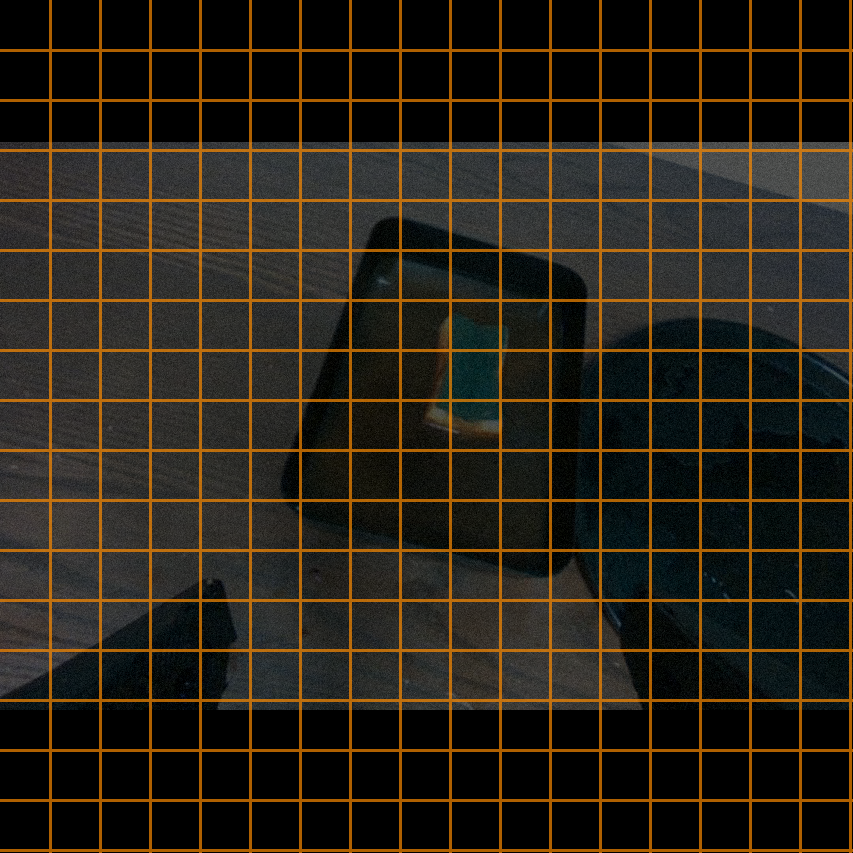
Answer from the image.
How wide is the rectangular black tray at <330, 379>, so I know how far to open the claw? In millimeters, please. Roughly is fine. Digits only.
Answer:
193
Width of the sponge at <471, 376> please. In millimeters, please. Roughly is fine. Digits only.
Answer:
49
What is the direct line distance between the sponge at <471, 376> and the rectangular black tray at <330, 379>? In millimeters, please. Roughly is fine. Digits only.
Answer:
104
